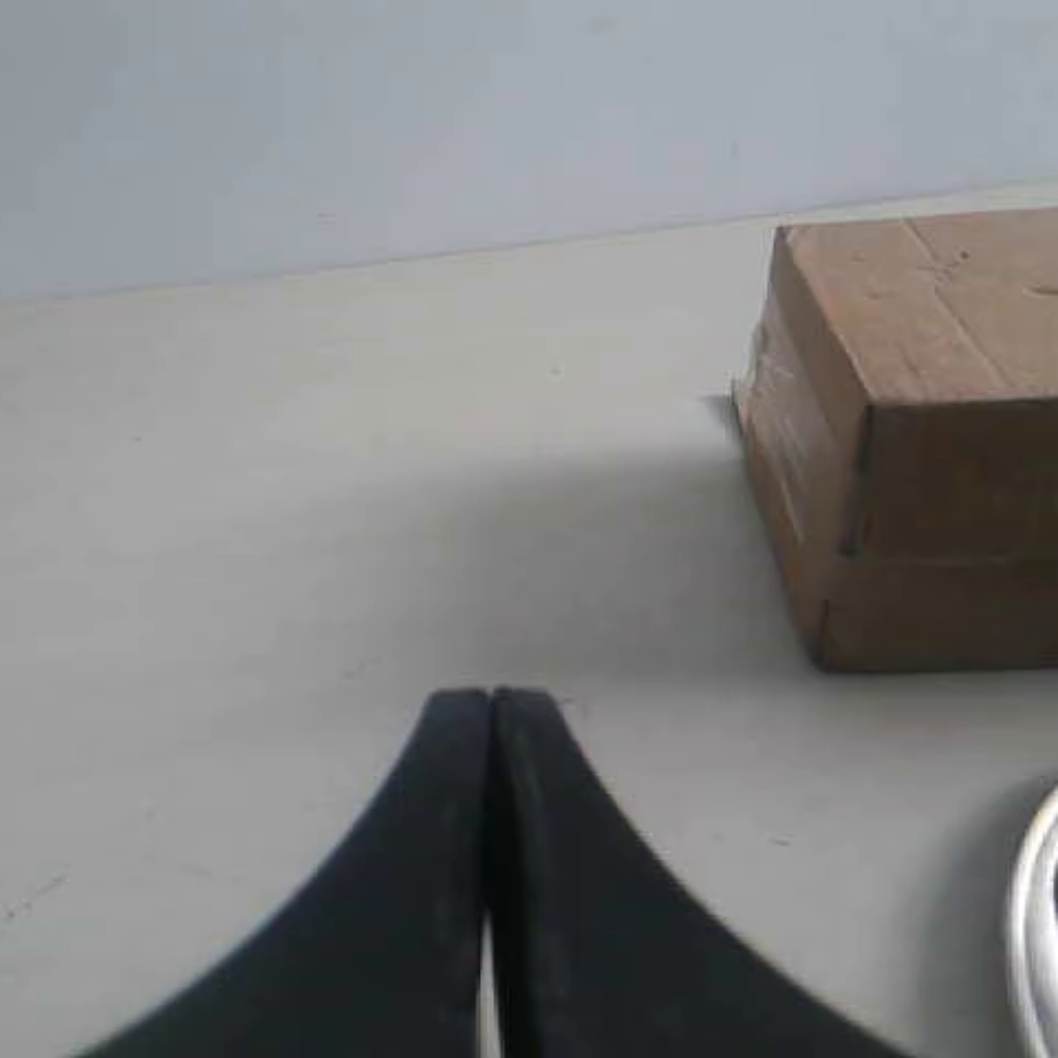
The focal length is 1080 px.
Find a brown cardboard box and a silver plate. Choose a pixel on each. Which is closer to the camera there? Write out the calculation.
Brown cardboard box: pixel (966, 395), depth ≈ 30.1 cm
Silver plate: pixel (1050, 1012), depth ≈ 25.1 cm
Depths: 25.1 < 30.1
Answer: silver plate
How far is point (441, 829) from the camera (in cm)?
8.6
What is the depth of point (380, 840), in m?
0.084
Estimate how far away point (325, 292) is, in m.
0.657
